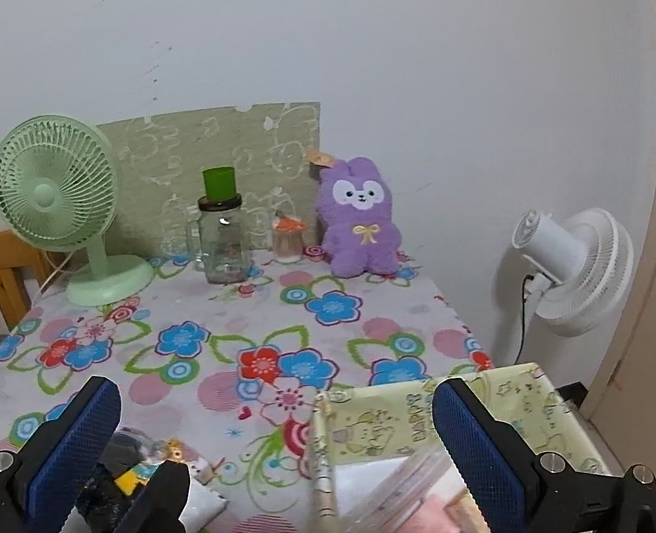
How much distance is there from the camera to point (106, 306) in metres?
0.538

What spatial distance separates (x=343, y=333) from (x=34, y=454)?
0.444 meters

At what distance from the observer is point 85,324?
48.7 cm

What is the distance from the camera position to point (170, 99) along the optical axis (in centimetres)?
59.2

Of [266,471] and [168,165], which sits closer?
[266,471]

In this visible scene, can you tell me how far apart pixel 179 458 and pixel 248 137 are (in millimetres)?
550

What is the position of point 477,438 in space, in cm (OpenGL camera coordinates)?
(3.9, -4.3, -8.4)

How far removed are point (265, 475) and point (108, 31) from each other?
2.416 ft

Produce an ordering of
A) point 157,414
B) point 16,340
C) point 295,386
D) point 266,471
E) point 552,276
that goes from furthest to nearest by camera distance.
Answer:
point 552,276, point 16,340, point 295,386, point 157,414, point 266,471

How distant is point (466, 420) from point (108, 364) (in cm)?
45.8

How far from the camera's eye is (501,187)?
0.777m

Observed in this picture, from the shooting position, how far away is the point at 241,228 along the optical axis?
1.934 feet

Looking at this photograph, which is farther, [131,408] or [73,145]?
[73,145]

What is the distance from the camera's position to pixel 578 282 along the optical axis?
2.121ft

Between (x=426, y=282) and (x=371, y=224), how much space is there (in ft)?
0.436

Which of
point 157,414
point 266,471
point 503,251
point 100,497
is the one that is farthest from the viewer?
point 503,251

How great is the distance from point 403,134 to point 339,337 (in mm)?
428

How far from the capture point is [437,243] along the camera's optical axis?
80.6cm

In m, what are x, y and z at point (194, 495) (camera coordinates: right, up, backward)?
(-0.100, -0.182, -0.245)

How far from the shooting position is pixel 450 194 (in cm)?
76.4

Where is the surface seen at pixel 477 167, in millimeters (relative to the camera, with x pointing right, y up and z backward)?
(326, 209, -748)

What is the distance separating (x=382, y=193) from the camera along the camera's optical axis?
2.135ft

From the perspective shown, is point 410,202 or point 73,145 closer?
point 73,145
